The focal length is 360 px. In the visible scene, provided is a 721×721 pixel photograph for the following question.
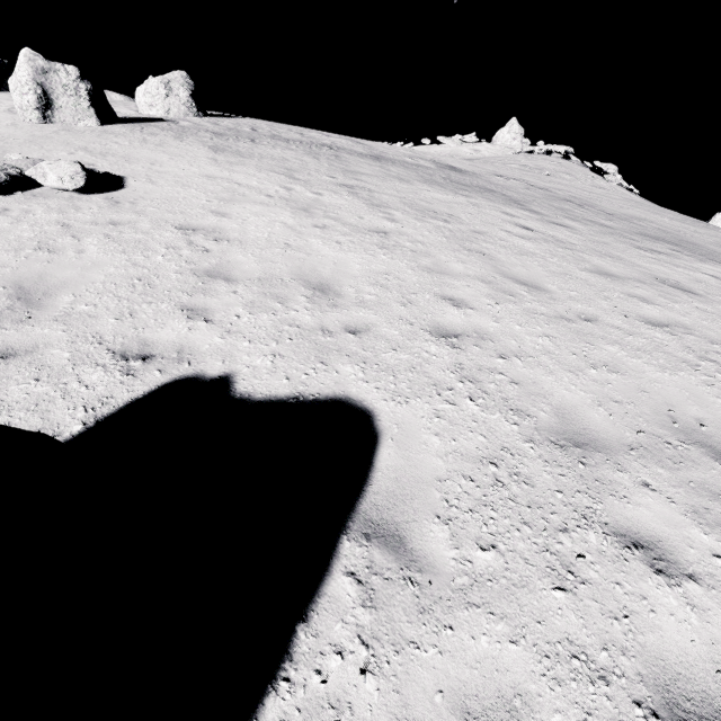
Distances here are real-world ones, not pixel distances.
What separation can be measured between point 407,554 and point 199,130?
19.8m

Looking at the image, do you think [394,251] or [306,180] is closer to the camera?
[394,251]

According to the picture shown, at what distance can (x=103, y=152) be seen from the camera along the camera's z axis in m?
11.6

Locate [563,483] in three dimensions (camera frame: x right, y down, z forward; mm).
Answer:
(2000, 1213, 3545)

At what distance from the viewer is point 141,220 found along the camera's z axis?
25.0 feet

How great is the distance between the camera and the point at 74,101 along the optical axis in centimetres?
1438

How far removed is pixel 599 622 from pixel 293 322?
14.8 feet

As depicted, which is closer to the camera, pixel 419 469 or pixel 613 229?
pixel 419 469

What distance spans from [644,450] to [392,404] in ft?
9.30

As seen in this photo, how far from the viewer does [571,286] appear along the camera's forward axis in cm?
734

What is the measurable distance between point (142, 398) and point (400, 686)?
3.50 metres

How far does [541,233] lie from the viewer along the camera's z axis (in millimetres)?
10180

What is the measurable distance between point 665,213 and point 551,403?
70.7ft

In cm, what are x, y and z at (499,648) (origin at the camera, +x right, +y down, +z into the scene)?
(96, 198, 248)

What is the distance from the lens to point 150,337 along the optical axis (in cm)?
469

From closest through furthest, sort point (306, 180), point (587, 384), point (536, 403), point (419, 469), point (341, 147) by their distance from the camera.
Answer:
point (419, 469) → point (536, 403) → point (587, 384) → point (306, 180) → point (341, 147)

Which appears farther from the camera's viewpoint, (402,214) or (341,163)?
(341,163)

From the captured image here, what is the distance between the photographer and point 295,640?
2.43 metres

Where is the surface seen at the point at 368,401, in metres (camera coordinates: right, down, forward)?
(0.10, 0.47, 4.16)

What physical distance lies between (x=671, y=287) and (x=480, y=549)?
28.3ft

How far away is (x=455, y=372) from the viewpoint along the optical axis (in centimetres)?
473

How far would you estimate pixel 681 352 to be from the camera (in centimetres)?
575

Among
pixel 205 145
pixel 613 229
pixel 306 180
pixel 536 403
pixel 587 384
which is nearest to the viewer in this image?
pixel 536 403
